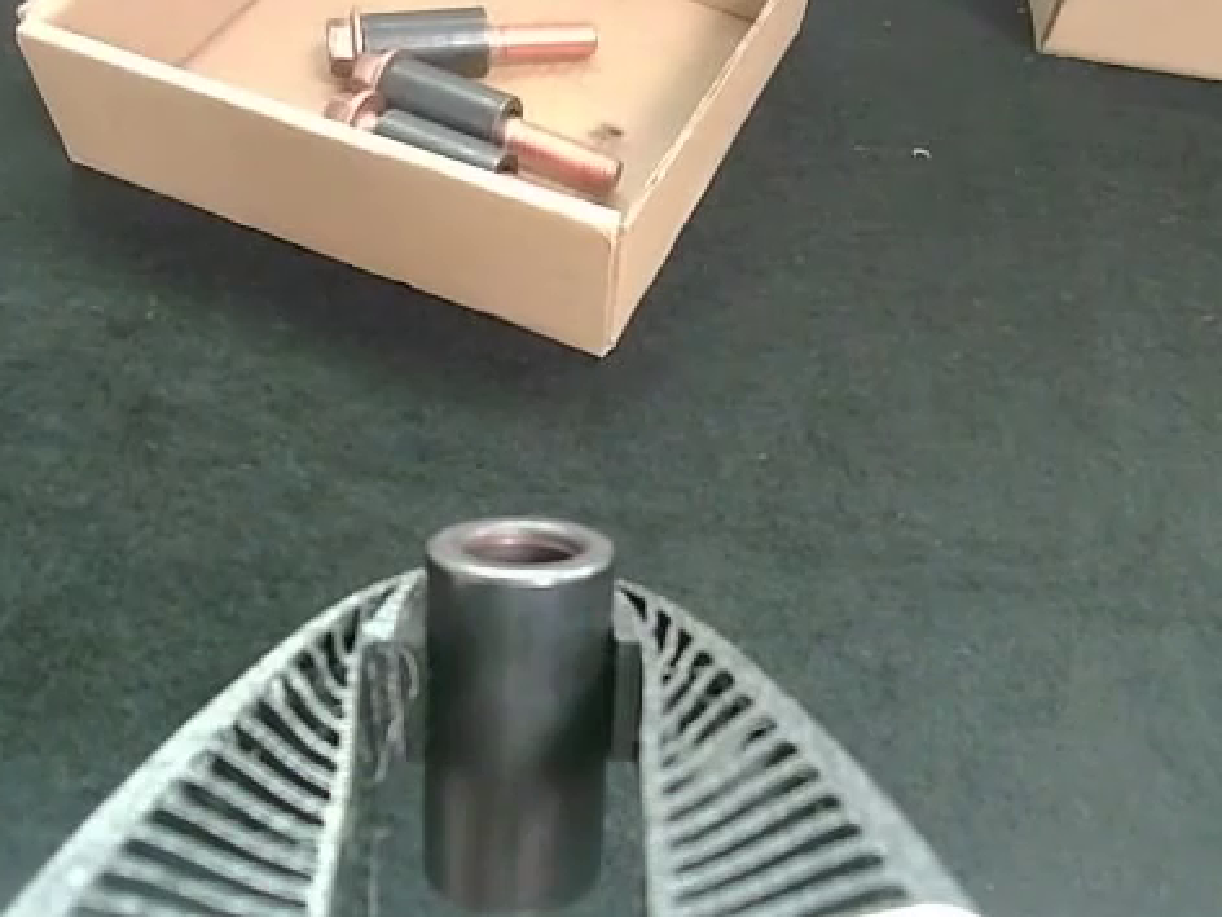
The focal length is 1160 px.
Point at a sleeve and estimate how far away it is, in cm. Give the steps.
Position in the image: (513, 755)
Opposite edges: (532, 519), (532, 910)
Apparent span = 910 - 519 = 391 px
Real span ≈ 4.0 cm
Depth = focal length * real span / apparent span = 1160 * 4.0 / 391 = 11.9 cm
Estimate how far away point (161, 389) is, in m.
0.264
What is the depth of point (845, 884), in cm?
8.6
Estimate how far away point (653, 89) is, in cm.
34.0
